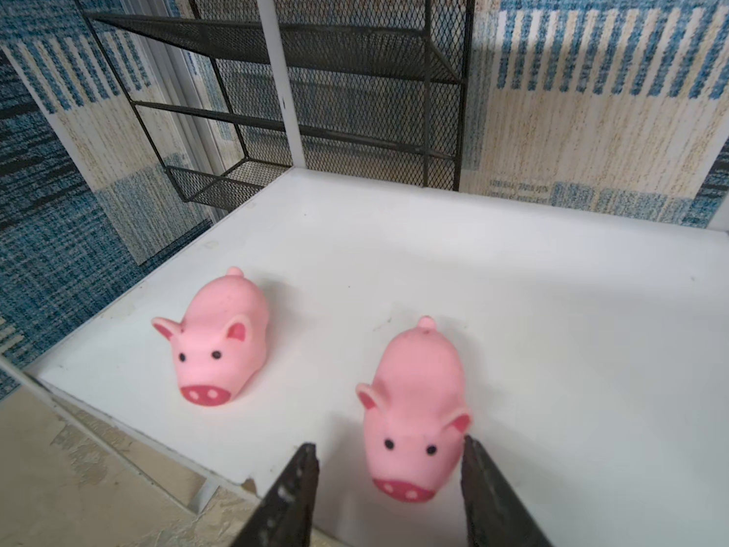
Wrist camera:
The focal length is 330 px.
- Along the viewing direction, how far away is the shelf at (560, 318) in centimetres? Number only.
= 13.6
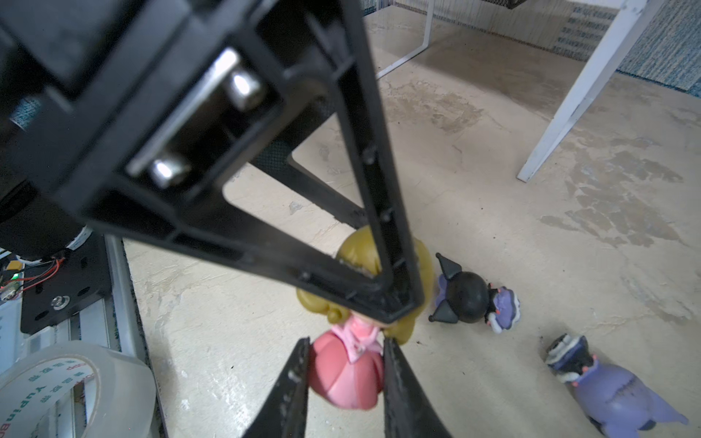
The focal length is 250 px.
- Along the viewing direction, how far away is the doll at (347, 379) in centimetres? Number only.
= 7.7
